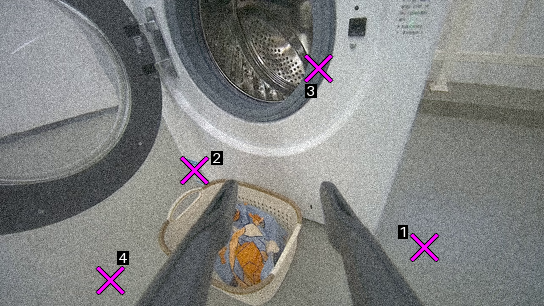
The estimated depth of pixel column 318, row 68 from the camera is 0.312 m.
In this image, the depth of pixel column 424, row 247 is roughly 0.470 m.
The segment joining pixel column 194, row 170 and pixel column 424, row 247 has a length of 0.645 m.
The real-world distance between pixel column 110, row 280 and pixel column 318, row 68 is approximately 0.668 m.
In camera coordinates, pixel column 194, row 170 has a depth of 0.670 m.
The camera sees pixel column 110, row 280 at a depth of 0.501 m.
